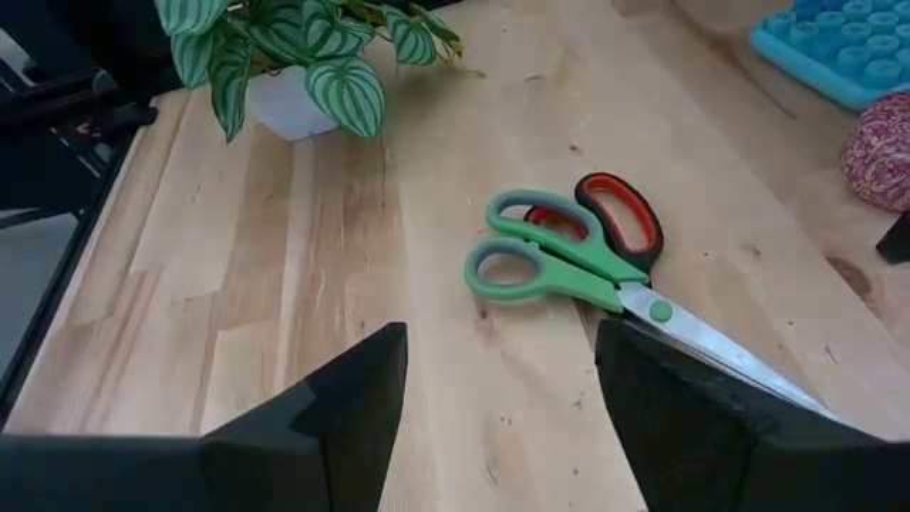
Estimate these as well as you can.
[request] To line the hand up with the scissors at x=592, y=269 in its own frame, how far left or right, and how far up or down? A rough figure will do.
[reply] 6cm to the right, then 4cm down
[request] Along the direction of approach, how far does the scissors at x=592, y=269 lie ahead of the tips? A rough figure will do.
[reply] around 13cm
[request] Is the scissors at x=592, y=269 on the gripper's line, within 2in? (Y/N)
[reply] N
